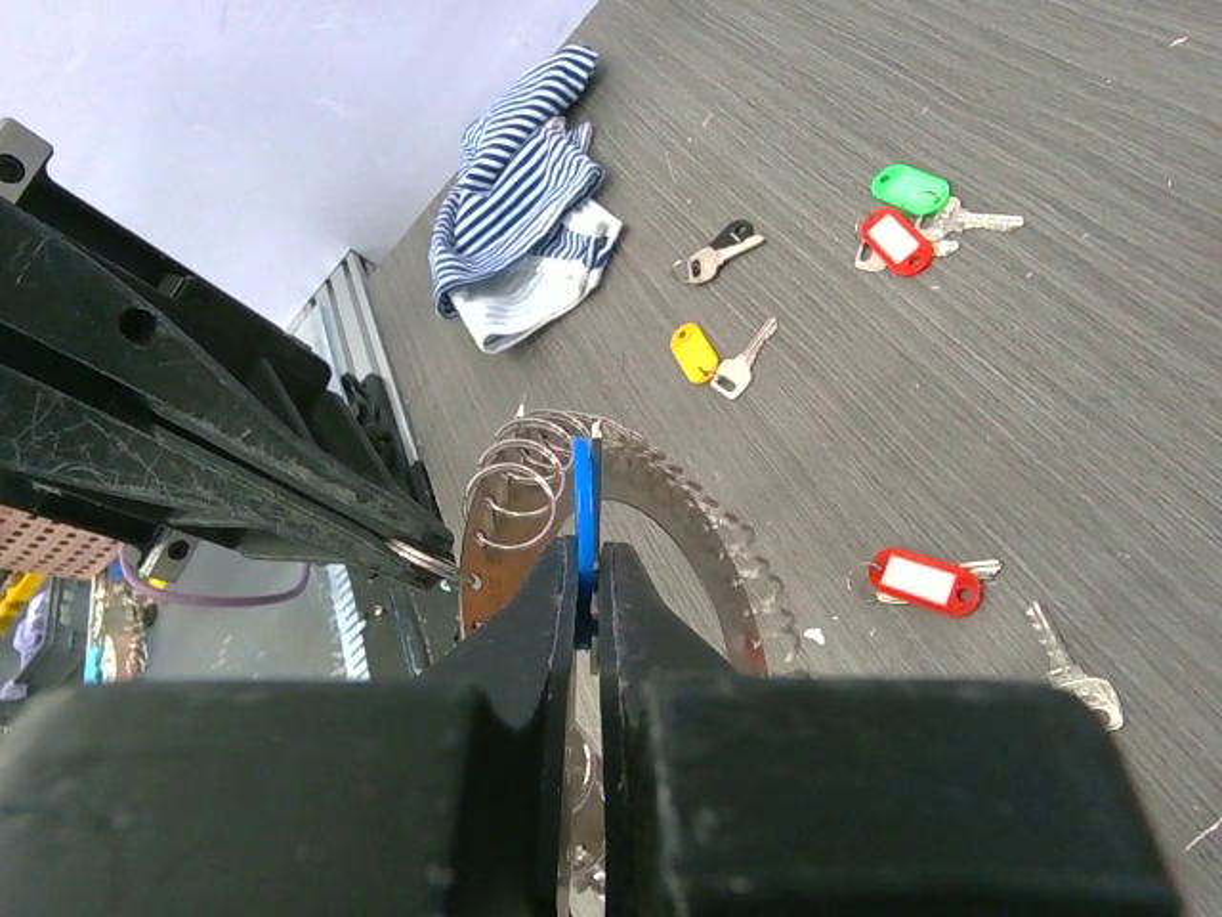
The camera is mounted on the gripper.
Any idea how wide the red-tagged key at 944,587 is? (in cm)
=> 2.1 centimetres
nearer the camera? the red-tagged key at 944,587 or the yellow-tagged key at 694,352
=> The red-tagged key
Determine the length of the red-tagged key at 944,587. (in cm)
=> 4.7 centimetres
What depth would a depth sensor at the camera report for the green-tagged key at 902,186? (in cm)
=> 40.6 centimetres
